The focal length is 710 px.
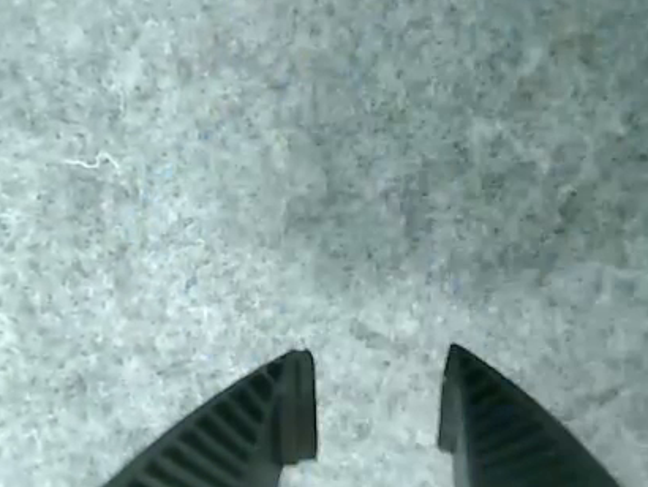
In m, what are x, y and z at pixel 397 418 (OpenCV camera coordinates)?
(0.019, 0.044, 0.179)

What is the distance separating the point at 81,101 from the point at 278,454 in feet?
0.284

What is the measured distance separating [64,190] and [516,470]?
0.113 meters

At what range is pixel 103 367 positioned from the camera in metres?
0.169

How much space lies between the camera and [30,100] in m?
0.156

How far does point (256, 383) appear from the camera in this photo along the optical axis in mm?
122

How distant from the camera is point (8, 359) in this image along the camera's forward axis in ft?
0.555

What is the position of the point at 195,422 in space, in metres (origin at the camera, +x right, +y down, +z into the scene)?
(-0.020, 0.028, 0.110)

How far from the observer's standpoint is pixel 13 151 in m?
0.159

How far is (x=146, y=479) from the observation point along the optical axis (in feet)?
0.321

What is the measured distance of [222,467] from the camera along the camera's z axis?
101mm

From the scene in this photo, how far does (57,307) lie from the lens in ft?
0.544

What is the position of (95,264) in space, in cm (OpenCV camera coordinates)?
(-5.1, 0.5, 16.4)

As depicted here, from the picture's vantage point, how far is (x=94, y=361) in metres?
0.168
